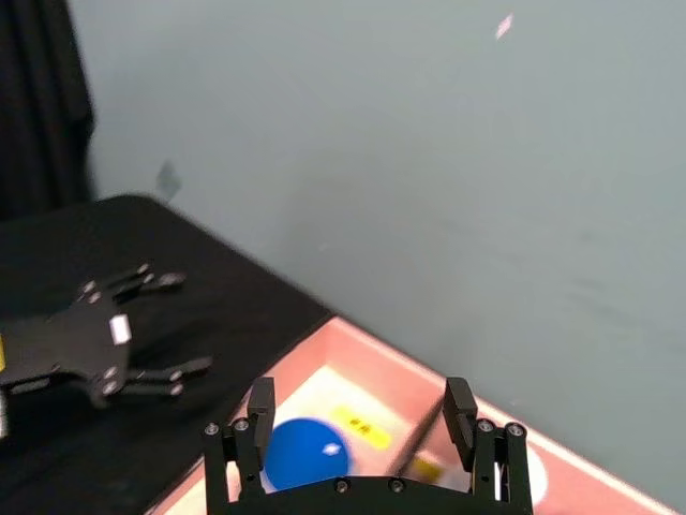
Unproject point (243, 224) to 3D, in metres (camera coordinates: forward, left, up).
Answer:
(0.638, 0.146, 0.050)

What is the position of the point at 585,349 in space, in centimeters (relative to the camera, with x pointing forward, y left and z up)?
(40.0, -23.4, -8.7)

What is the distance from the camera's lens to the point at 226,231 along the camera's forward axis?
66.9 centimetres

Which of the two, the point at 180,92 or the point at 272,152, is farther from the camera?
the point at 180,92

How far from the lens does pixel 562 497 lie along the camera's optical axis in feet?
0.92

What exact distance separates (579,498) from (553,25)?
1.121 feet

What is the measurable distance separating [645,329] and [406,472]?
0.26 m

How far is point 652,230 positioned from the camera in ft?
1.10

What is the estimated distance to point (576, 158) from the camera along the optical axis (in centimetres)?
34.8

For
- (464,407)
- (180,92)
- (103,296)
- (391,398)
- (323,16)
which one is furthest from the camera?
(180,92)

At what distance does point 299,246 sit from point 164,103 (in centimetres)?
31.7

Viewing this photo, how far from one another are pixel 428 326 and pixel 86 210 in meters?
0.57

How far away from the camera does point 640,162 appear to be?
32.4cm

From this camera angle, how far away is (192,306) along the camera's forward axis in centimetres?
53.3

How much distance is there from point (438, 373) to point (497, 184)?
9.66 inches

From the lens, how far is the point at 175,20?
1.866 ft

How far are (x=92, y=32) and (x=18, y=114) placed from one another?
0.19 meters

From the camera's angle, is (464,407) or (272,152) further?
(272,152)

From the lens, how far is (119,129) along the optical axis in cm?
75.1

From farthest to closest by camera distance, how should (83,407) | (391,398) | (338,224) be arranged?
(338,224) → (83,407) → (391,398)

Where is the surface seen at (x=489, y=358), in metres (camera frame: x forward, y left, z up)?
(0.466, -0.165, -0.112)

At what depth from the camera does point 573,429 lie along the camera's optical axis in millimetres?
436

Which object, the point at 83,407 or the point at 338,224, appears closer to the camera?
the point at 83,407
